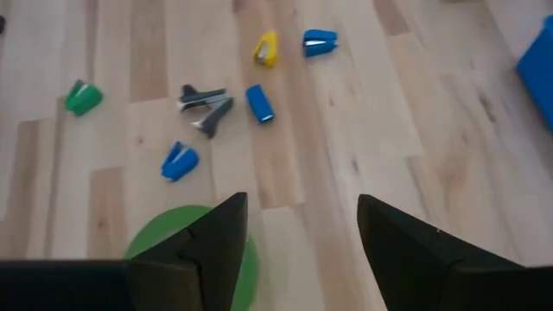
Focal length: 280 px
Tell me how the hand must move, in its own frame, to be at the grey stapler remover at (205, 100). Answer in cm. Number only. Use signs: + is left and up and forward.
[9, 1, 21]

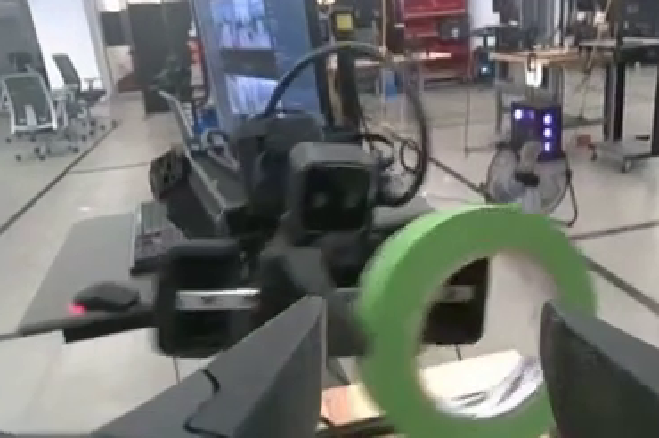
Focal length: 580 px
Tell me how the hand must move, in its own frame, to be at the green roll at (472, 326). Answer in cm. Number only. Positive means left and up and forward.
[-5, -13, 22]

